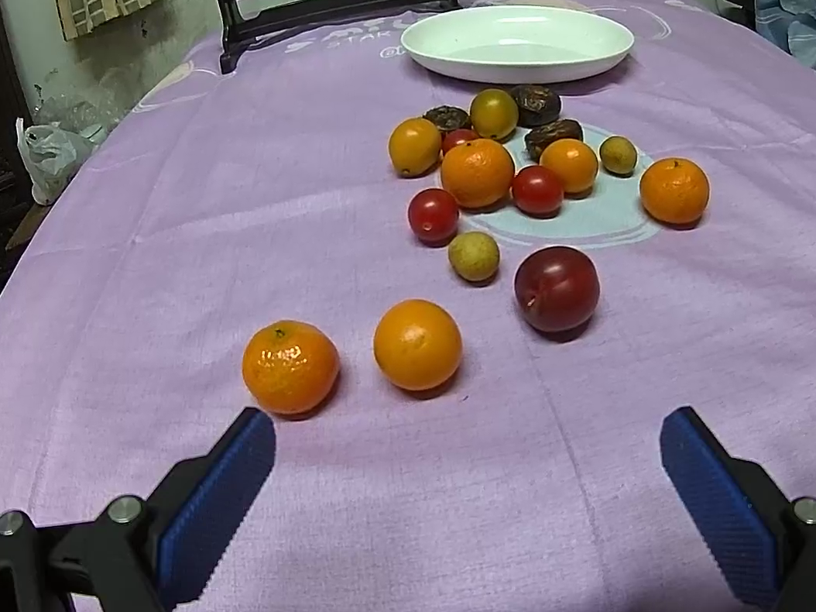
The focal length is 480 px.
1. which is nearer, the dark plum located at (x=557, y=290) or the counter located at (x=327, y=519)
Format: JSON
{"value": "counter"}
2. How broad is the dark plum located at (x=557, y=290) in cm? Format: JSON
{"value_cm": 3.7}
